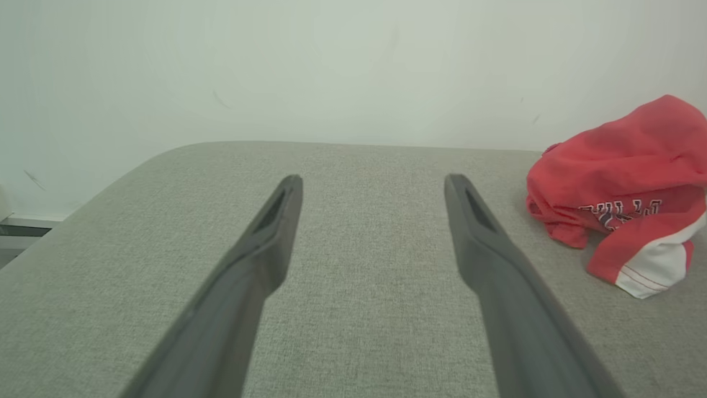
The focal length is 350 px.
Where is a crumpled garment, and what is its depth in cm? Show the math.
Location: (635, 146)
Edge pixels: (591, 129), (691, 255)
Apparent size = √((691 - 591)² + (255 - 129)²) = 161 px
Real size ≈ 11.7 cm
Distance = focal length · real size / apparent size = 350 · 11.7 / 161 = 25.4 cm
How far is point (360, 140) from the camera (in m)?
0.66
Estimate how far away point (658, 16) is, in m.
0.55
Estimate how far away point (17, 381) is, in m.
0.20
